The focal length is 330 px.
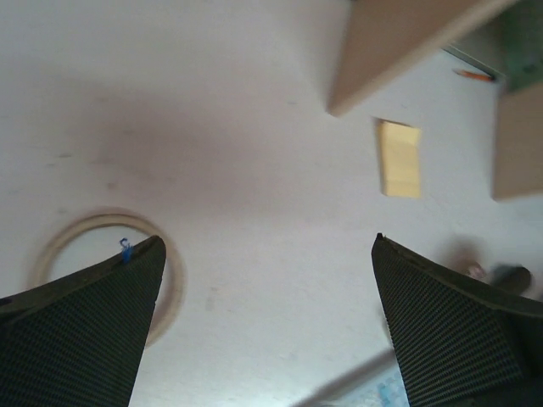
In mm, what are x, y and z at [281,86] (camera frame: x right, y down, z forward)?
(9, -108, 308)

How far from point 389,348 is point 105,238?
10.27 inches

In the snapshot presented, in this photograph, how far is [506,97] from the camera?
1.457 ft

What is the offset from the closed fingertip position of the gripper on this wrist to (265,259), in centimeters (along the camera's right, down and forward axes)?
(-0.3, 2.8, 12.2)

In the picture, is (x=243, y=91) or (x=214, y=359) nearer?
(x=214, y=359)

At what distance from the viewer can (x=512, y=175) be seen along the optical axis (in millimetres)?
400

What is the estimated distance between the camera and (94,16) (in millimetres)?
248

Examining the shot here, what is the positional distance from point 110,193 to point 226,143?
0.316ft

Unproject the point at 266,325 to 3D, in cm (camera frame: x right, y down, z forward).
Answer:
(-0.4, 9.6, 26.2)

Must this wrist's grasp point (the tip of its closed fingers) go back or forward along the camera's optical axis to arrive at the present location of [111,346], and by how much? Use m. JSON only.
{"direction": "back", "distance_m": 0.050}

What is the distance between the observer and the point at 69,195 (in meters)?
0.220

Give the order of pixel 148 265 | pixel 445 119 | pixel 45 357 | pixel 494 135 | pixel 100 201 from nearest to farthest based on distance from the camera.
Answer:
1. pixel 45 357
2. pixel 148 265
3. pixel 100 201
4. pixel 445 119
5. pixel 494 135

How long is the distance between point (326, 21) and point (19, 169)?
308 millimetres

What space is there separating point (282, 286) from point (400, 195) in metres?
0.163

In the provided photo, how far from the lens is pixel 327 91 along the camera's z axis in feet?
1.082

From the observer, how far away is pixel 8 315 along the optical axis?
0.063 m

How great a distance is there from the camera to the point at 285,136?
0.300 metres

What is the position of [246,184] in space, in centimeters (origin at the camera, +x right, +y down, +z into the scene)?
(-2.1, -1.6, 27.6)

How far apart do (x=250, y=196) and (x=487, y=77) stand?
0.397 meters

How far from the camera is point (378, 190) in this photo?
0.336 metres

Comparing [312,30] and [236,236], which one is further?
[312,30]

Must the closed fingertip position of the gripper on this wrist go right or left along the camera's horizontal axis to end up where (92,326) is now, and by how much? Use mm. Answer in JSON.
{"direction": "left", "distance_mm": 46}

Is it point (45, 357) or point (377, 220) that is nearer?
point (45, 357)

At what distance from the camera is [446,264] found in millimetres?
358

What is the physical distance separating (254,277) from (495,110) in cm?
41.5

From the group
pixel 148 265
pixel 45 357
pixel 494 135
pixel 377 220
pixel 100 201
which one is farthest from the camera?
pixel 494 135

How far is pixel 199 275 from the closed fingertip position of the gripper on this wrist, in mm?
116
